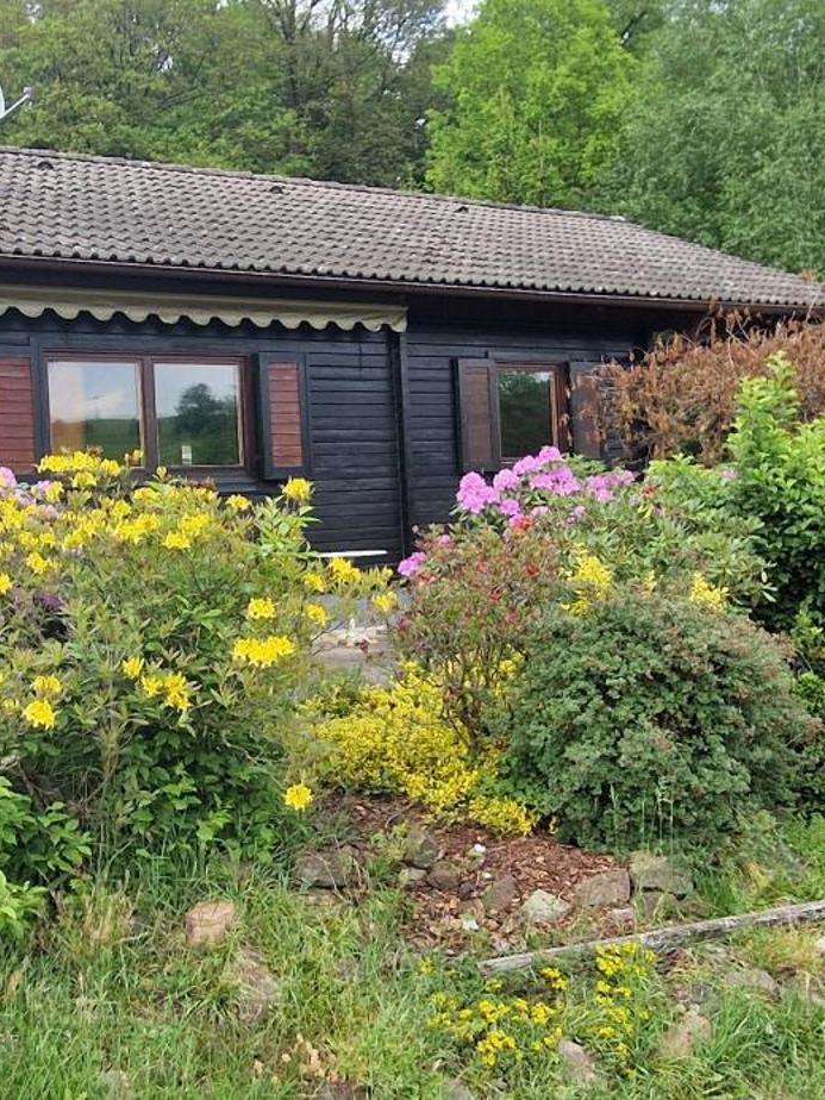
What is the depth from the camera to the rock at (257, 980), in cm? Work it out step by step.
Opposite edges: (241, 947), (262, 1017)
Physical size parallel to the image plane ≈ 16.8 cm
Size in pixels = sqrt((262 - 241)^2 + (1017 - 947)^2) = 73 px
Focal length ≈ 1150 px
Depth = focal length * physical size / size in pixels = 1150 * 16.8 / 73 = 264.7 cm
